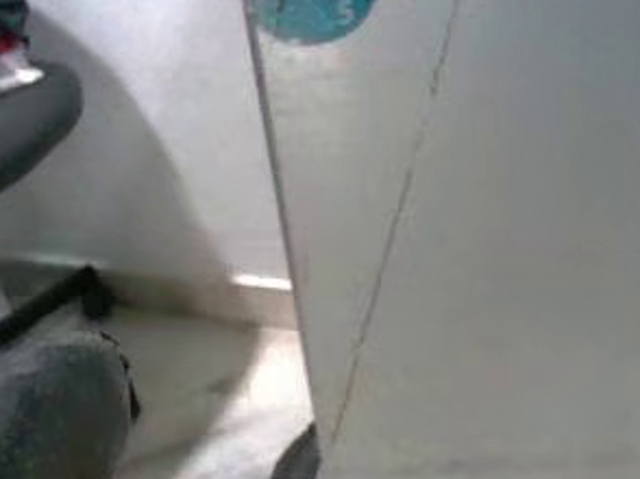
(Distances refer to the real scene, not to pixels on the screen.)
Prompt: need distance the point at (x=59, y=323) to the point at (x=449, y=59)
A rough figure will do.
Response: That's roughly 1.12 m.

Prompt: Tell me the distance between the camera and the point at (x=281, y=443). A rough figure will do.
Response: Roughly 1.23 m from the viewpoint.

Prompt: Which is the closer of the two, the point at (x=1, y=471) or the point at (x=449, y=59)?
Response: The point at (x=1, y=471) is in front.

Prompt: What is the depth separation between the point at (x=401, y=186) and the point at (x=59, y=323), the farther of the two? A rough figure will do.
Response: 0.91 m more distance.

